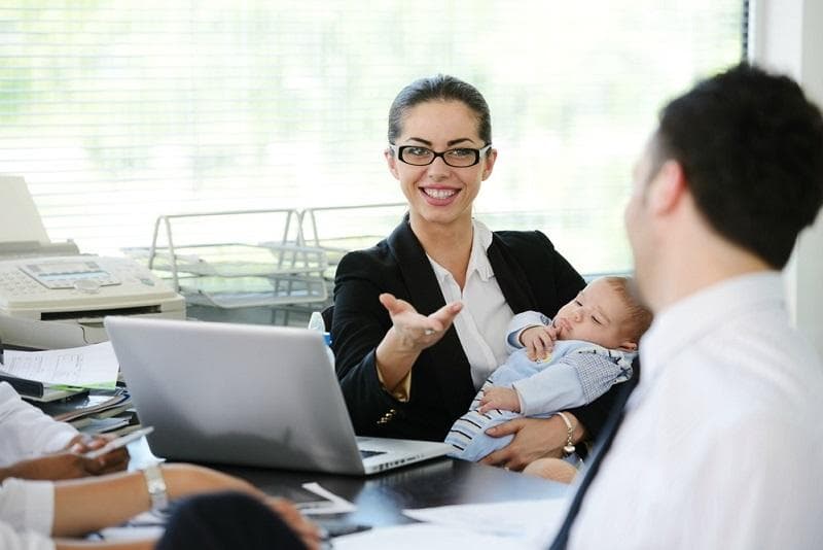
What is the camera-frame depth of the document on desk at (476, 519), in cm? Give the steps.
Edges: (404, 512), (566, 502)
True size across the line of sight ≈ 18.4 cm
Apparent size = √((566 - 404)² + (512 - 502)²) = 162 px
Focal length ≈ 2200 px
Depth = focal length × true size / apparent size = 2200 × 18.4 / 162 = 249.9 cm
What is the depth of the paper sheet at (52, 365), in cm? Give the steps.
Edges: (0, 365), (119, 365)
True size across the line of sight ≈ 16.4 cm
Apparent size = 119 - 0 = 119 px
Depth = focal length × true size / apparent size = 2200 × 16.4 / 119 = 303.2 cm
